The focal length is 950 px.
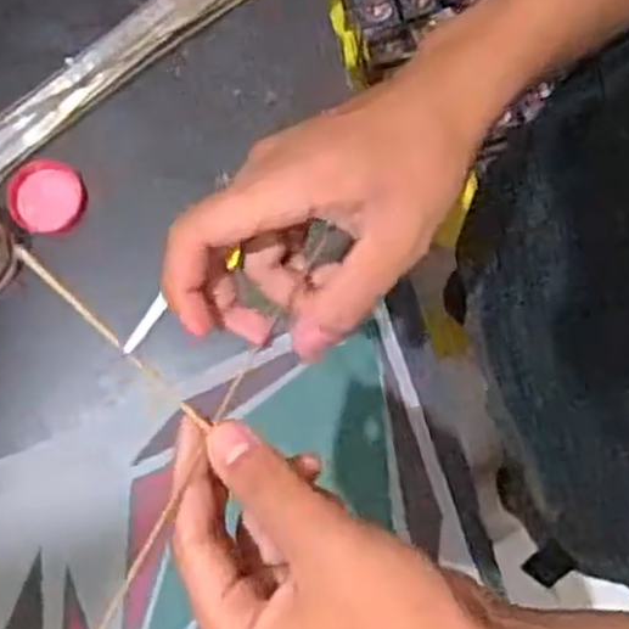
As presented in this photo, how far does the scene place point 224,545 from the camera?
357mm

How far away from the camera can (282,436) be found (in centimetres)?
64.9

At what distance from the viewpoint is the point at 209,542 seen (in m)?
0.355

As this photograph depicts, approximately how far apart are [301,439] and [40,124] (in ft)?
0.980

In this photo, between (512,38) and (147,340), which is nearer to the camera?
(512,38)

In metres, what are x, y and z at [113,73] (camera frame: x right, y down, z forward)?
(-0.149, -0.179, 0.693)

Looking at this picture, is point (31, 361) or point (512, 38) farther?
point (31, 361)

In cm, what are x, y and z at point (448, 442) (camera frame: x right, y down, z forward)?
(9.3, 8.8, 66.7)

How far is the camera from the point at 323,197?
0.374m

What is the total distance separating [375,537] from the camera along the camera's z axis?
349 mm

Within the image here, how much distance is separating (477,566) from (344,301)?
13.22 inches

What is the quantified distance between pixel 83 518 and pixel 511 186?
0.386 metres

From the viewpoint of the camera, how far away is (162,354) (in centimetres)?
67.7

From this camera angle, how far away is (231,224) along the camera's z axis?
37.0 cm

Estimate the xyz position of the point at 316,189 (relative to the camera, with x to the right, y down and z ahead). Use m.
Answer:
(0.001, -0.050, 0.373)

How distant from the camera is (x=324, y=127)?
387 mm

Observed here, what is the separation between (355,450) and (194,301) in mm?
300

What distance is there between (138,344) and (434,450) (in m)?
0.221

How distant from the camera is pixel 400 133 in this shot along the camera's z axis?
15.06 inches

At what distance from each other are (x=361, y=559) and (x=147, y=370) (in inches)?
14.15
